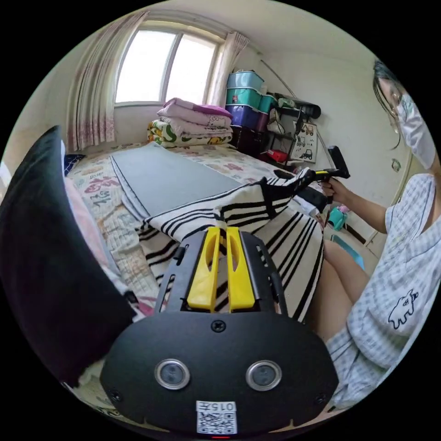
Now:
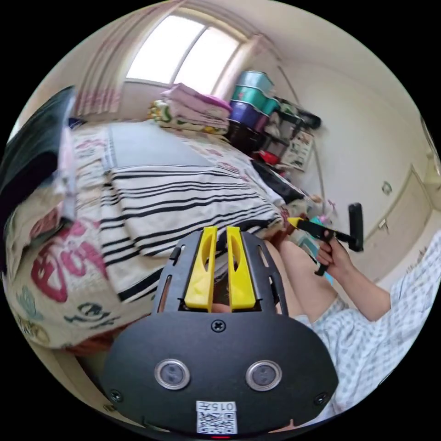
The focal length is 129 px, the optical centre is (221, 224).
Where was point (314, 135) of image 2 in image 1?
[317, 124]
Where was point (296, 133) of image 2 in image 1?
[300, 127]
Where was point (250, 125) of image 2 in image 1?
[252, 127]
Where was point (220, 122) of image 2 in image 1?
[224, 131]
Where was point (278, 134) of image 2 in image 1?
[281, 130]
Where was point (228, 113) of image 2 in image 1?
[230, 120]
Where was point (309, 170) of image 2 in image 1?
[319, 160]
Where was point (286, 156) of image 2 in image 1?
[294, 151]
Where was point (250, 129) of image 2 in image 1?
[252, 131]
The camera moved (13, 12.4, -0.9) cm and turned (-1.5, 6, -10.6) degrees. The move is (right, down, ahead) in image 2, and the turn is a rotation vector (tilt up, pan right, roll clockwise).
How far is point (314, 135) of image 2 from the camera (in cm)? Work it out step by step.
Same point in image 1: (317, 124)
Lens distortion: too large to triangulate
Estimated depth ≈ 153.5 cm
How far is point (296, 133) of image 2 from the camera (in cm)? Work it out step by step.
Same point in image 1: (300, 127)
Lens distortion: too large to triangulate
Estimated depth ≈ 149.0 cm
